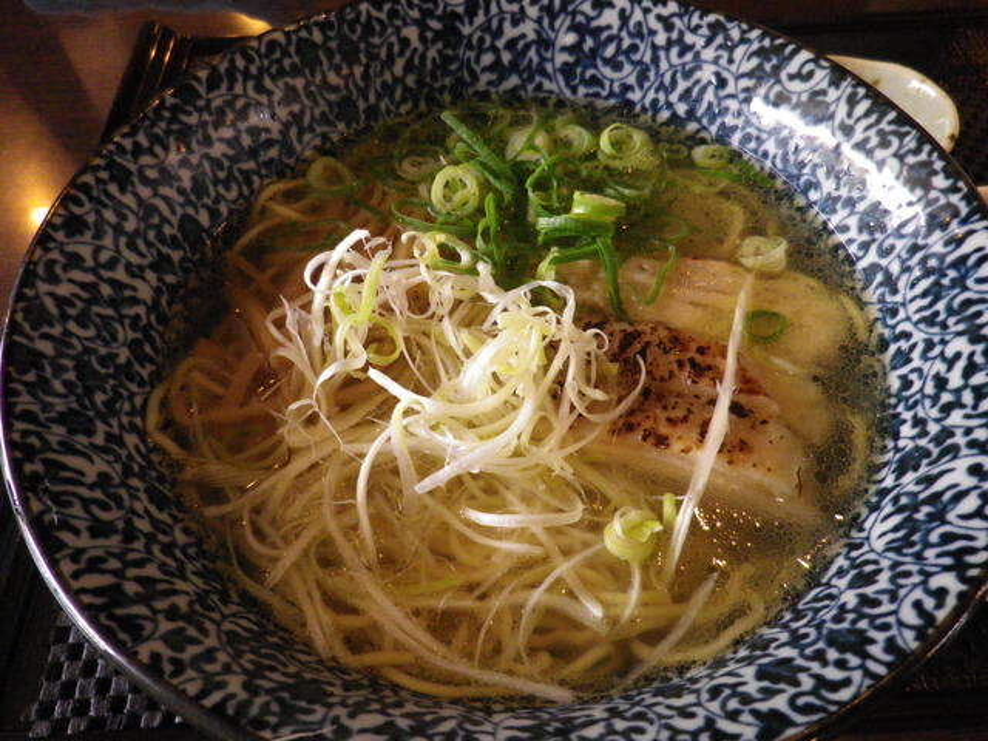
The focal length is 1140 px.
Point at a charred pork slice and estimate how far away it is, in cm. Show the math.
Pixel: (687, 420)
Edge pixels: (598, 328), (817, 516)
Span in the image = √((817 - 598)² + (516 - 328)²) = 289 px
True span ≈ 5.9 cm
Depth = focal length · true span / span in the image = 1140 · 5.9 / 289 = 23.3 cm
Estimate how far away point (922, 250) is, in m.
0.238
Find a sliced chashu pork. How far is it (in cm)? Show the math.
Pixel: (718, 298)
Edge pixels: (561, 274), (854, 329)
Span in the image = √((854 - 561)² + (329 - 274)²) = 298 px
True span ≈ 6.7 cm
Depth = focal length · true span / span in the image = 1140 · 6.7 / 298 = 25.6 cm
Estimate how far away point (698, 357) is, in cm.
23.9
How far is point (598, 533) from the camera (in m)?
0.226
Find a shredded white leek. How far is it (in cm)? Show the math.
Pixel: (712, 434)
Edge pixels: (669, 579), (752, 274)
Span in the image = √((752 - 669)² + (579 - 274)²) = 316 px
True span ≈ 6.3 cm
Depth = focal length · true span / span in the image = 1140 · 6.3 / 316 = 22.7 cm
